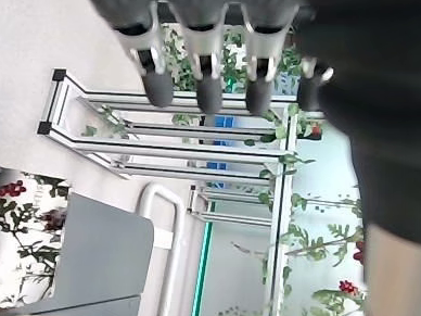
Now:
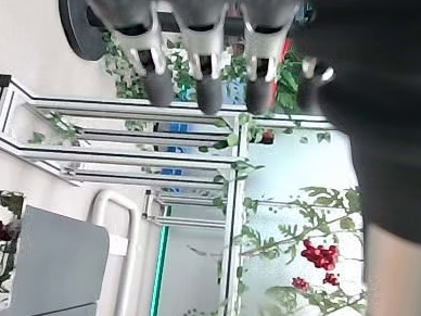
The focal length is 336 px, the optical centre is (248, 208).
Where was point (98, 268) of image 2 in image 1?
[142, 260]
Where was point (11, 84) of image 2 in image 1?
[66, 78]
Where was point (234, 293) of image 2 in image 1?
[280, 295]
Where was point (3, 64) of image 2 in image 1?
[59, 59]
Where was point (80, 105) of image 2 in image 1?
[130, 99]
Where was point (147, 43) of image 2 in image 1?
on the gripper
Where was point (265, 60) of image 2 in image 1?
on the gripper
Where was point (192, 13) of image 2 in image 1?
on the gripper
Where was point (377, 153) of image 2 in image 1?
on the gripper
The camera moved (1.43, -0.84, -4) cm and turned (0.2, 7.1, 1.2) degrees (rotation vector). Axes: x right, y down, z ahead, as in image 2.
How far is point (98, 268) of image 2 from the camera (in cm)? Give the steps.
Same point in image 1: (142, 260)
Lens distortion: small
Corrected for the turn = (142, 260) rotated by (-0.2, -7.1, -1.2) degrees = (95, 267)
Shift in x = 95 − 98 = -3 px, too small to triangulate
Depth ≈ 60.3 cm
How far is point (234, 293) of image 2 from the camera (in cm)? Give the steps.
Same point in image 1: (280, 295)
Lens distortion: small
Corrected for the turn = (280, 295) rotated by (-0.2, -7.1, -1.2) degrees = (240, 296)
Shift in x = 240 − 234 = 6 px, too small to triangulate
Depth ≈ 81.8 cm
